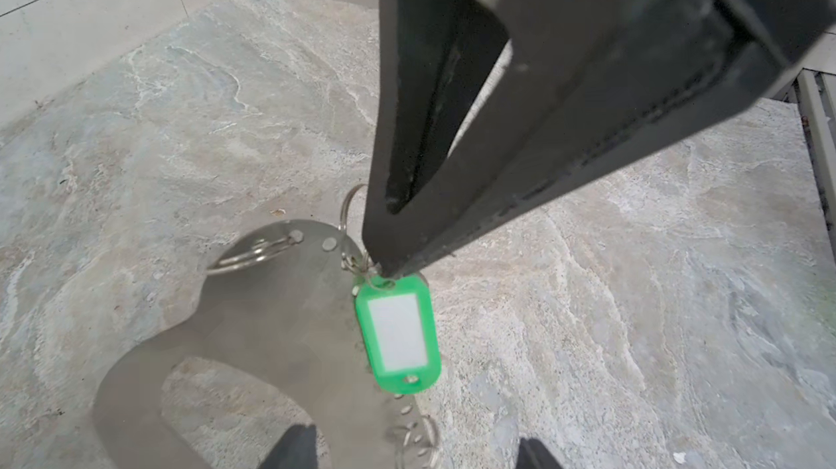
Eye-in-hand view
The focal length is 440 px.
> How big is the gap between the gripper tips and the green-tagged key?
3.1 centimeters
